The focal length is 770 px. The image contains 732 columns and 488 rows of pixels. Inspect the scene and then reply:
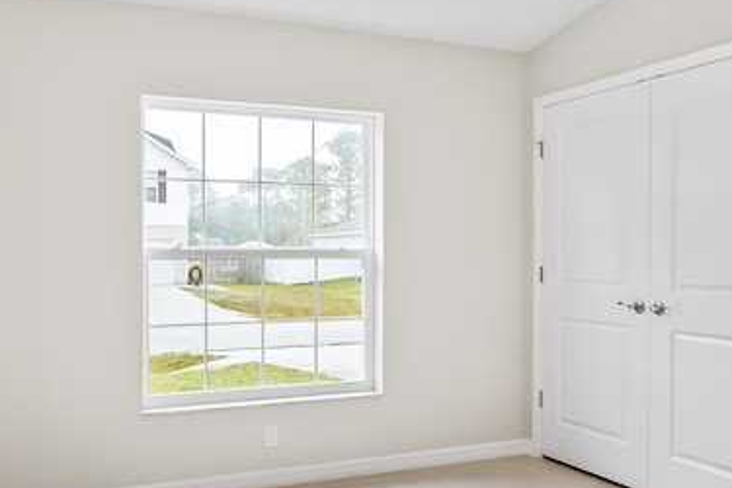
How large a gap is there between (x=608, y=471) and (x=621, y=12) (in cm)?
234

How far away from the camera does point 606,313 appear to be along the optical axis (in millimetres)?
4005

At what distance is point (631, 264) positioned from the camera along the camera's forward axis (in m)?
3.85

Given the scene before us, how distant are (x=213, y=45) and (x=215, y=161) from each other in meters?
0.56

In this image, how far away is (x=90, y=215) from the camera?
3.49m

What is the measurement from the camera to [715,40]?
3437mm

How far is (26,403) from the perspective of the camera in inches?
132

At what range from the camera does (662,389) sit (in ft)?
12.0

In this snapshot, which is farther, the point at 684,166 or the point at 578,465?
the point at 578,465

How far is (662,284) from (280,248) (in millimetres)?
1874

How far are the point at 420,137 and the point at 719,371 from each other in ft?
6.25

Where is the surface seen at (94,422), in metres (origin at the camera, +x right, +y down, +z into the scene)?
(-1.26, 0.83, 3.48)

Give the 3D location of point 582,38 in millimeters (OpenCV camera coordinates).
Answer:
(1154, -1098, 4170)

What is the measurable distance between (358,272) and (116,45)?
1685 mm

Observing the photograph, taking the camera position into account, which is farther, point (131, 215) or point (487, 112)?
point (487, 112)

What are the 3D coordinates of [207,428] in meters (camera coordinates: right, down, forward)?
(-0.78, 0.91, 3.72)

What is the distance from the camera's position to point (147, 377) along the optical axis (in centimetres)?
370

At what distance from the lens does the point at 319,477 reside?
13.0 feet

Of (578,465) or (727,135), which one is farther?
(578,465)

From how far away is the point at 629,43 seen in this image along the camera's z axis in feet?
12.7

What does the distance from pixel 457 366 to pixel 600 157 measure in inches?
54.4
